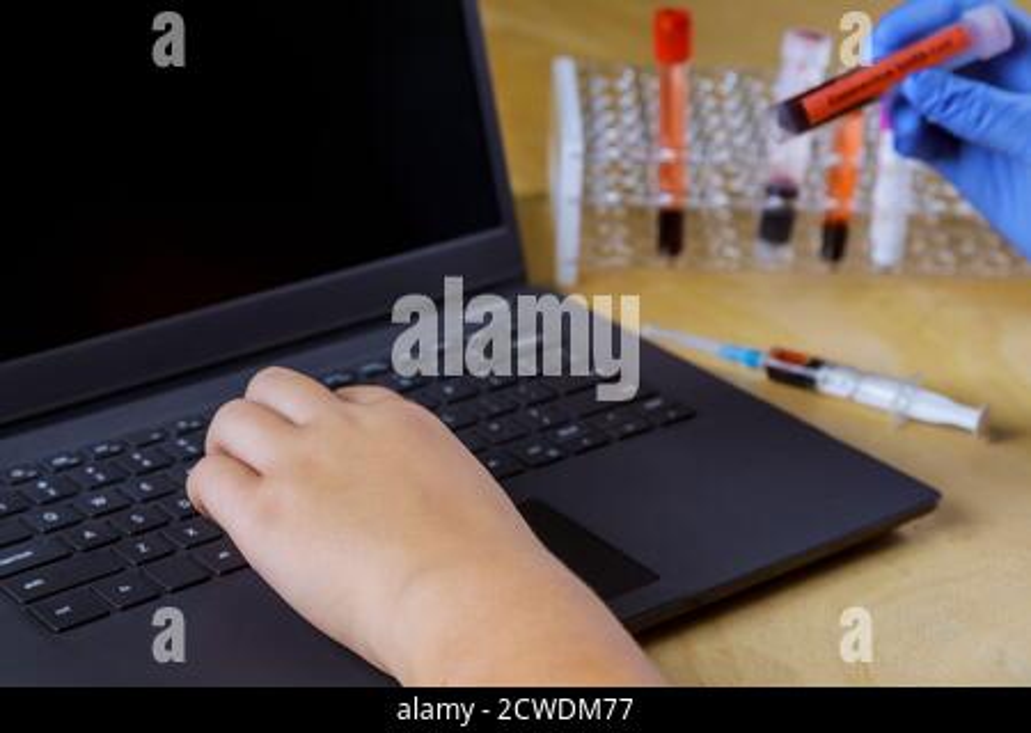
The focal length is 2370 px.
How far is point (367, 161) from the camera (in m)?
0.768
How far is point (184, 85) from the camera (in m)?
0.724
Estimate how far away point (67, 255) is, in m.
0.712
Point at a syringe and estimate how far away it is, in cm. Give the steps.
Pixel: (839, 381)
Opposite edges: (642, 330), (986, 422)
Size in the image = sqrt((986 - 642)**2 + (422 - 330)**2) = 356 px
Actual size ~ 11.5 cm
Distance = focal length * actual size / size in the image = 2370 * 11.5 / 356 = 76.6 cm
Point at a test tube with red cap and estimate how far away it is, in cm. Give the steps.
Pixel: (672, 124)
Opposite edges: (672, 255), (674, 10)
Size in the image = sqrt((674 - 672)**2 + (255 - 10)**2) = 245 px
Actual size ~ 8.6 cm
Distance = focal length * actual size / size in the image = 2370 * 8.6 / 245 = 83.2 cm
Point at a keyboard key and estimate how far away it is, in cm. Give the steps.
Pixel: (69, 610)
Opposite edges: (33, 615), (106, 605)
Size in the image = sqrt((106 - 33)**2 + (615 - 605)**2) = 74 px
Actual size ~ 2.0 cm
Distance = focal length * actual size / size in the image = 2370 * 2.0 / 74 = 64.1 cm
